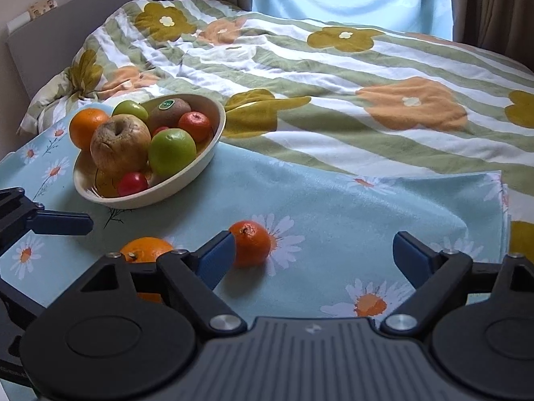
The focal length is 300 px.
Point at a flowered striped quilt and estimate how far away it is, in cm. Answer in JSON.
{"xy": [389, 91], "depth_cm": 75.9}
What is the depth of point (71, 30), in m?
0.988
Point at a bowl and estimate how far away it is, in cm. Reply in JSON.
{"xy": [204, 155], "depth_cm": 27.3}
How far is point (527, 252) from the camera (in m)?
0.353
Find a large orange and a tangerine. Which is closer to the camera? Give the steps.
Large orange: at (146, 249), depth ≈ 18.1 cm
Tangerine: at (251, 244), depth ≈ 20.9 cm
Depths: 18.1 < 20.9
Closer: large orange
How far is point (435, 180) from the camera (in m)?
0.284
